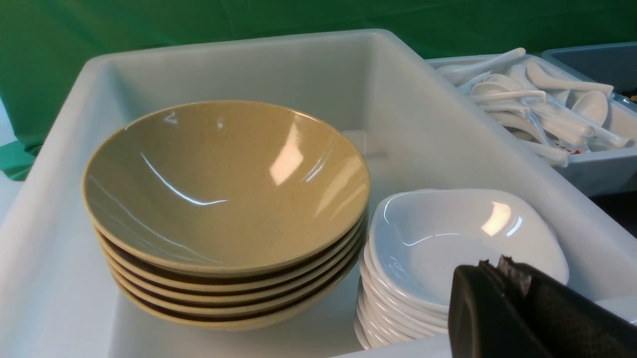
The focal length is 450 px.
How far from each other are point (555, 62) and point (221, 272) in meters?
0.62

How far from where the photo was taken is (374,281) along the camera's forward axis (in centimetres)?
31.3

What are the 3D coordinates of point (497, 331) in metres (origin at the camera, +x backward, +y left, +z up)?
(-0.087, -0.034, -0.029)

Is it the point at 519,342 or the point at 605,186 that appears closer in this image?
the point at 519,342

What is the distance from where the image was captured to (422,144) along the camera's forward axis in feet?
1.73

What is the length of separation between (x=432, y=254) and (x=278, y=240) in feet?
0.43

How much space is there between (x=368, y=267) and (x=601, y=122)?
42.5cm

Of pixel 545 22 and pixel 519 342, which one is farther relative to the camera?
pixel 545 22

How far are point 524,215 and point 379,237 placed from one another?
4.42 inches

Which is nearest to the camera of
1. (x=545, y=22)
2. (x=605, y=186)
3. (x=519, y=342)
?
(x=519, y=342)

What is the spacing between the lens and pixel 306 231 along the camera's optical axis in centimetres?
38.3

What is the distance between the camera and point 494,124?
16.91 inches

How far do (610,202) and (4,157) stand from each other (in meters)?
0.82

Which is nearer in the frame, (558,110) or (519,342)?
(519,342)

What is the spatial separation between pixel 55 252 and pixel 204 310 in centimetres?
12.3

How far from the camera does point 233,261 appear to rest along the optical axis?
0.37 meters

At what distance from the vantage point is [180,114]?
414mm

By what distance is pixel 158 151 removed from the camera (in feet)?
1.30

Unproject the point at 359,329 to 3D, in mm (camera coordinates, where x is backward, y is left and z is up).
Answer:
(-359, -31, -116)

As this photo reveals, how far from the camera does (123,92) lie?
59.7 cm

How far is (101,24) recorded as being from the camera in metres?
0.60

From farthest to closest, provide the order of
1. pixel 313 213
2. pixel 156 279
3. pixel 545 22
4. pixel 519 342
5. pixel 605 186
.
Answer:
pixel 545 22 → pixel 605 186 → pixel 313 213 → pixel 156 279 → pixel 519 342

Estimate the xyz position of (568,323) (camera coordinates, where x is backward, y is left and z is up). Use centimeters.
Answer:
(-8.9, -4.9, -2.8)
